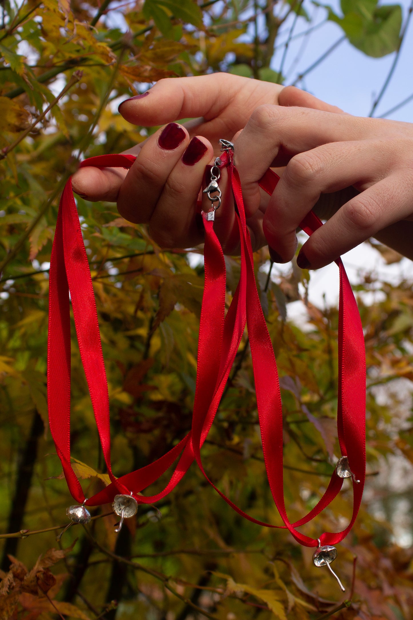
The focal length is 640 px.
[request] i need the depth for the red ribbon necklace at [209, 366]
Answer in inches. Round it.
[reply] Close to 13 inches.
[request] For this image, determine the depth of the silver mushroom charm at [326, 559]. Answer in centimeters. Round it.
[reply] Somewhere near 32 centimeters.
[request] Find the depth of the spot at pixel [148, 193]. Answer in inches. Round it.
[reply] About 14 inches from the camera.
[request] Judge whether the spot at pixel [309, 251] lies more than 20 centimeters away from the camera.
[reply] yep
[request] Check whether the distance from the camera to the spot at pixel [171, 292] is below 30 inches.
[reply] yep
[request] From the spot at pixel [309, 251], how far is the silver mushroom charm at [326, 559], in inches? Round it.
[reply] Close to 6 inches.
